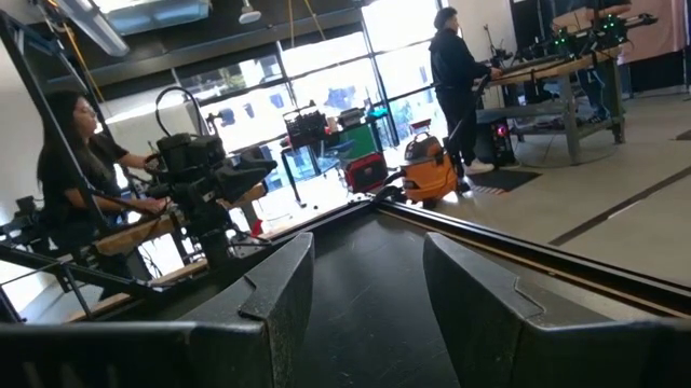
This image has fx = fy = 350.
> Find the distance between the surface at (163, 27) and the camera. I need it in cm. Roughly is fine. Write numbers in words.
three hundred eighty centimetres
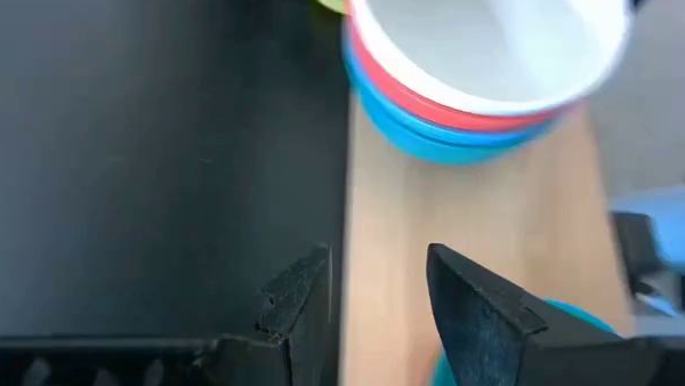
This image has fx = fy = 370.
> Find the distance between the surface at (160, 199) and the camera. I need it in cm. Roughly is fine. Write numbers in words.
thirty-two centimetres
